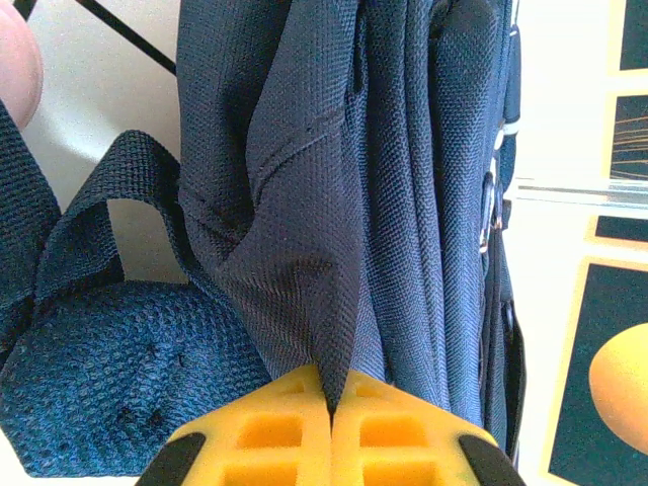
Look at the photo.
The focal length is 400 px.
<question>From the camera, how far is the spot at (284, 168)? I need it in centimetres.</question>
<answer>From where the picture was taken, the spot at (284, 168) is about 8.3 cm away.</answer>
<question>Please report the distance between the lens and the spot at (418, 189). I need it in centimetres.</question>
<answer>From the lens, the spot at (418, 189) is about 10.1 cm away.</answer>
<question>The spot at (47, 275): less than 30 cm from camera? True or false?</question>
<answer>True.</answer>
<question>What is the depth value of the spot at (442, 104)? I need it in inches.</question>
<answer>The distance from the camera to the spot at (442, 104) is 4.0 in.</answer>
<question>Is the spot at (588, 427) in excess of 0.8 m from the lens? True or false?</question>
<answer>False.</answer>
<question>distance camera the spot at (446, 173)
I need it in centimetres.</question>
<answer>The distance between the lens and the spot at (446, 173) is 10.7 cm.</answer>
